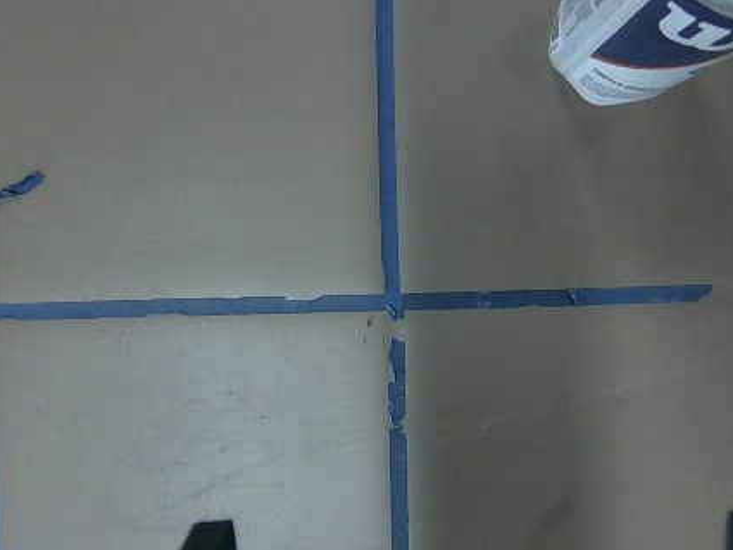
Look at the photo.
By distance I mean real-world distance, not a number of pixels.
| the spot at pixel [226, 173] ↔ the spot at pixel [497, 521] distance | 25.8cm |
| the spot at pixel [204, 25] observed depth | 46.0cm |
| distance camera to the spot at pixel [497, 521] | 47.1cm |
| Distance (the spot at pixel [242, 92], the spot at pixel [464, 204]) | 14.4cm |
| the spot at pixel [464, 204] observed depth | 45.9cm |
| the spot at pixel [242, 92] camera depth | 46.2cm |
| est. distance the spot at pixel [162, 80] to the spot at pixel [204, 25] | 4.0cm |
